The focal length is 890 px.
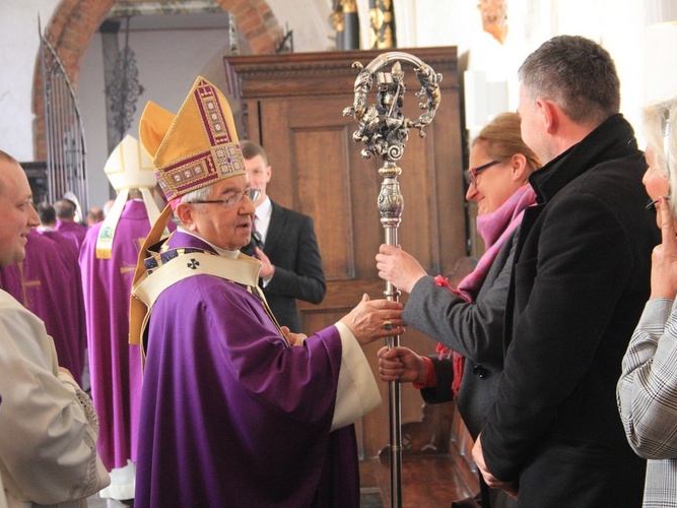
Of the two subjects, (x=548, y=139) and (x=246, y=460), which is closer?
(x=548, y=139)

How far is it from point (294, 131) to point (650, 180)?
365 cm

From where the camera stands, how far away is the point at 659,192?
161 cm

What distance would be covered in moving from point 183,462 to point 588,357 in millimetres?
1208

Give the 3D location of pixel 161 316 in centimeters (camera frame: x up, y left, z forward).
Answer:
(-18, 50, 253)

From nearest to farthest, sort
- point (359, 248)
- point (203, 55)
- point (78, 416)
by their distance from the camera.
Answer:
point (78, 416), point (359, 248), point (203, 55)

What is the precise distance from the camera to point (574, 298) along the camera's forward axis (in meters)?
1.78

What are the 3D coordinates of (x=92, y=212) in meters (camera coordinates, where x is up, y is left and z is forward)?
(0.46, 2.78, 10.04)

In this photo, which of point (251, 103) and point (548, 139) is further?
point (251, 103)

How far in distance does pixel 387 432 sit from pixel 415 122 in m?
2.84

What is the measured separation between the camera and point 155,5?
1561 cm

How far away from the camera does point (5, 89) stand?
13090 millimetres

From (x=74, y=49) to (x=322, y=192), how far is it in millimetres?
9362

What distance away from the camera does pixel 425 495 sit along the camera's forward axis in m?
3.40

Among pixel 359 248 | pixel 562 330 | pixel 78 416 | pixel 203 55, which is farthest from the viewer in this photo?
pixel 203 55

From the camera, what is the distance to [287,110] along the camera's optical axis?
5.12 meters

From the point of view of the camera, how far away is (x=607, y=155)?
1946 mm

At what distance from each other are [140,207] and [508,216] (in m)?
2.99

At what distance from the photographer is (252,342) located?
239cm

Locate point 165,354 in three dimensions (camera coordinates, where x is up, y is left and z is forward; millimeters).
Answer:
(-283, 488, 2508)

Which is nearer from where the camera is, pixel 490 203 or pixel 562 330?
pixel 562 330

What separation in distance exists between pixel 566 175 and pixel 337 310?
326cm

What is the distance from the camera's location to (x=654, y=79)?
2.81m
